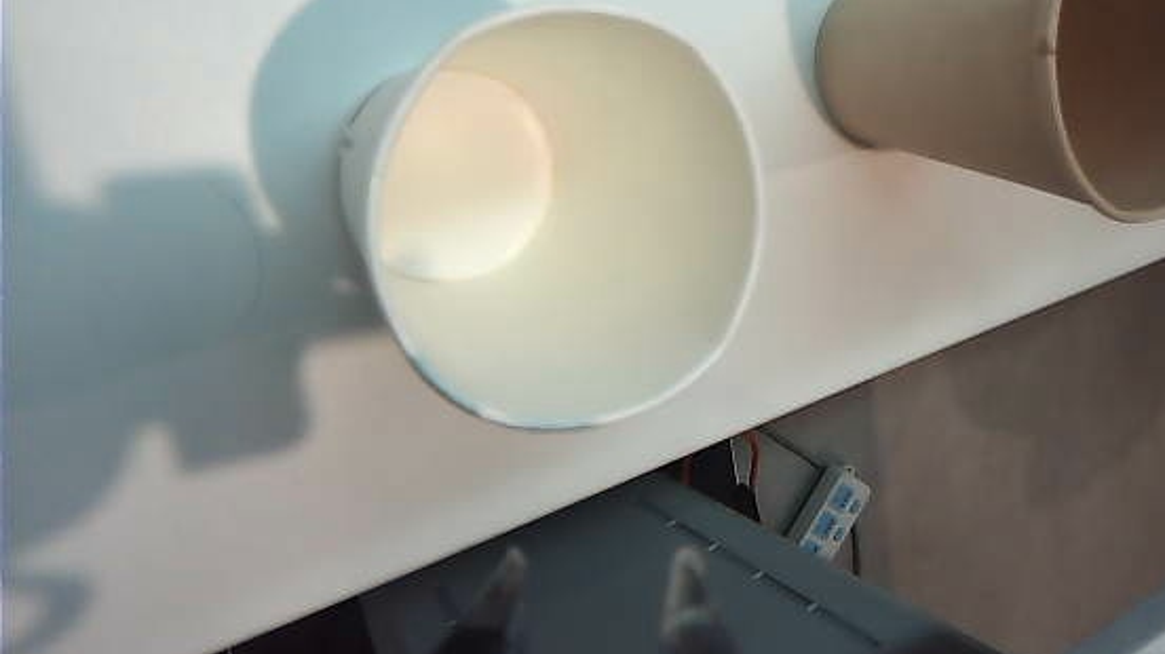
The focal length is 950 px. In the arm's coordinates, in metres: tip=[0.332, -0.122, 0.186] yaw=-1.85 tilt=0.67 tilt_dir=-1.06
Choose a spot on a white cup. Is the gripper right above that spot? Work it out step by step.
White cup: at (551, 184)
Going straight down, the gripper lands at: (339, 338)
Gap right in the picture ~ 0.052 m
Gap up in the picture ~ 0.038 m
Picture right, in the arm's axes = (cos(yaw), sin(yaw)) = (cos(-1.85), sin(-1.85)) = (-0.276, -0.961)
Picture up, in the arm's axes = (-sin(yaw), cos(yaw)) = (0.961, -0.276)
Move = gap right * picture right + gap up * picture up = 0.052 * (-0.276, -0.961) + 0.038 * (0.961, -0.276) = (0.022, -0.060) m
Target = tip + move = (0.332, -0.122) + (0.022, -0.060) = (0.354, -0.182) m
Length of the move = sqrt(0.022**2 + (-0.060)**2) = 0.064 m
Lined up (within 0.02 m)? 0.064 >= 0.02, so no
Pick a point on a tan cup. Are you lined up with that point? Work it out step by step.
Tan cup: at (1128, 68)
Going straight down, the gripper lands at: (339, 338)
Gap right in the picture ~ 0.191 m
Gap up in the picture ~ 0.074 m
Picture right, in the arm's axes = (cos(yaw), sin(yaw)) = (cos(-1.85), sin(-1.85)) = (-0.276, -0.961)
Picture up, in the arm's axes = (-sin(yaw), cos(yaw)) = (0.961, -0.276)
Move = gap right * picture right + gap up * picture up = 0.191 * (-0.276, -0.961) + 0.074 * (0.961, -0.276) = (0.018, -0.204) m
Target = tip + move = (0.332, -0.122) + (0.018, -0.204) = (0.350, -0.326) m
Length of the move = sqrt(0.018**2 + (-0.204)**2) = 0.205 m
Lined up (within 0.02 m)? 0.205 >= 0.02, so no
